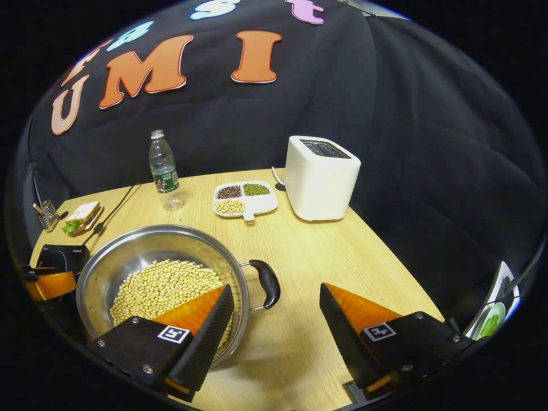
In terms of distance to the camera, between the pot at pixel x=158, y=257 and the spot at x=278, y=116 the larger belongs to the spot at x=278, y=116.
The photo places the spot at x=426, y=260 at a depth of 507 millimetres.
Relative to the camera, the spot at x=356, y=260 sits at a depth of 303 millimetres.
